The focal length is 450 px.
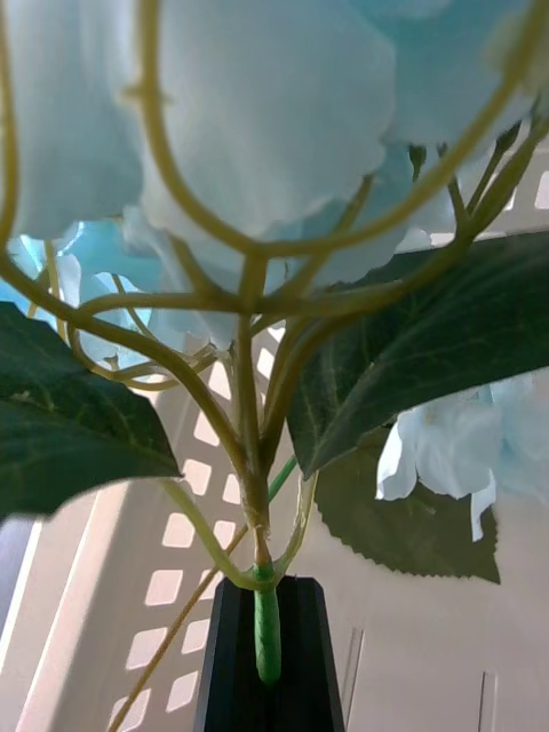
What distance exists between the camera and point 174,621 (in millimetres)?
212

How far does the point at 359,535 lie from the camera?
23.8cm

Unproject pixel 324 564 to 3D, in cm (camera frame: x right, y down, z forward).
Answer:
(2.8, 10.8, 24.3)

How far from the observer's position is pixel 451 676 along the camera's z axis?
20.6 centimetres

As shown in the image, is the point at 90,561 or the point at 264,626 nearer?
the point at 264,626

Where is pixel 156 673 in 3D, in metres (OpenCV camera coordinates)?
(-0.053, 0.141, 0.204)

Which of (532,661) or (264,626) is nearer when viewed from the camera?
(264,626)

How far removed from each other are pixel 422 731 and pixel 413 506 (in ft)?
0.325

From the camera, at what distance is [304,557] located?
9.73 inches

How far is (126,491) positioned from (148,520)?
19mm

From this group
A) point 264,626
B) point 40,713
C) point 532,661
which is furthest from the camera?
point 532,661

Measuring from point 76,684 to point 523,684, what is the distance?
0.618ft

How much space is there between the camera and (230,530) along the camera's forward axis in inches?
9.91

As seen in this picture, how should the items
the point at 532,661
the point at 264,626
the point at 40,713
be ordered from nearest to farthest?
the point at 264,626, the point at 40,713, the point at 532,661

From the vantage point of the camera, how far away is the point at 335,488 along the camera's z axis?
9.96 inches

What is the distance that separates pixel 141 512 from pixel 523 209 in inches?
9.13

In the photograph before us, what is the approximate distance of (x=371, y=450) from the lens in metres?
0.255

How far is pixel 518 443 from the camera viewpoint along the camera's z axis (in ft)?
0.593

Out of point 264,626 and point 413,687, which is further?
point 413,687

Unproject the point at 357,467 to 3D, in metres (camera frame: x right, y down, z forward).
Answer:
(0.048, 0.057, 0.253)

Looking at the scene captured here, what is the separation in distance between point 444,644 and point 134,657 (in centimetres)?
14.3

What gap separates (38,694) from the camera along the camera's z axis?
0.164 metres

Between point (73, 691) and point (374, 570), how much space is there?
5.72 inches
